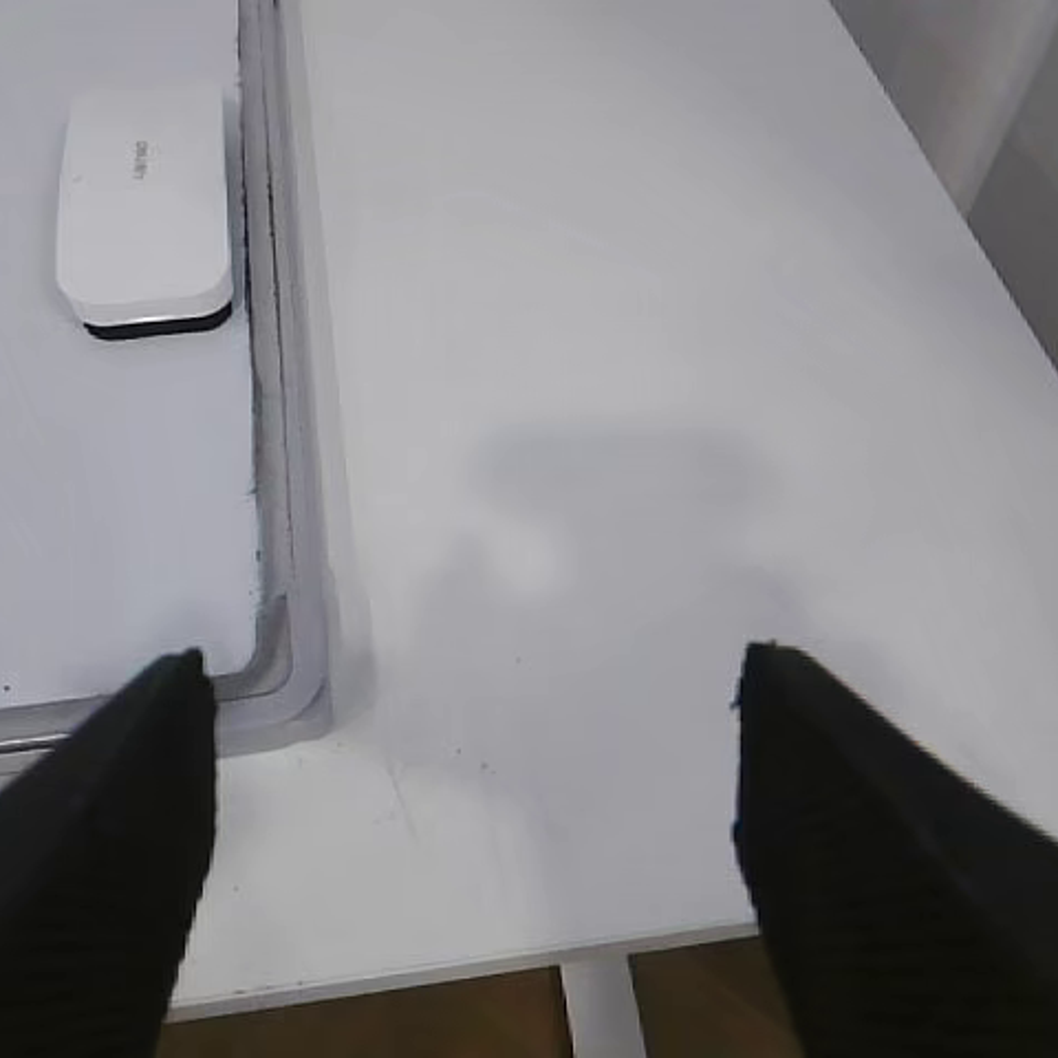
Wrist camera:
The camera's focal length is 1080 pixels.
Question: Need depth of the eraser at (146, 208) from the camera. Report lengths in metres. Roughly is fine.
Answer: 0.40 m

Question: check: width of the eraser at (146, 208) < 0.1 m? (yes/no)
Answer: yes

